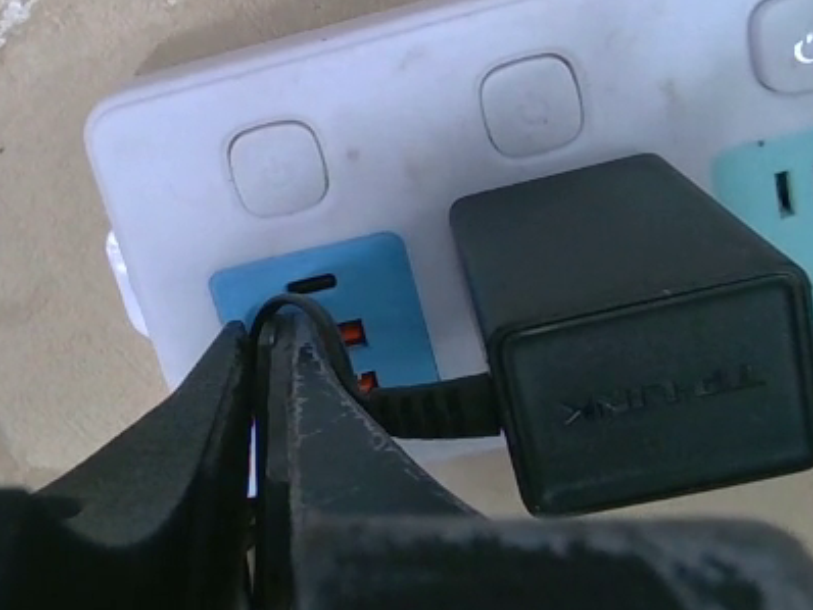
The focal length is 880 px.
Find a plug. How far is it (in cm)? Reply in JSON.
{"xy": [644, 309], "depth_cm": 9.7}
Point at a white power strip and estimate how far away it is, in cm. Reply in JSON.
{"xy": [313, 139], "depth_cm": 14.1}
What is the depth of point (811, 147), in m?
0.135
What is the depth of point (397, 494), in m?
0.071
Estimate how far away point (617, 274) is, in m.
0.104
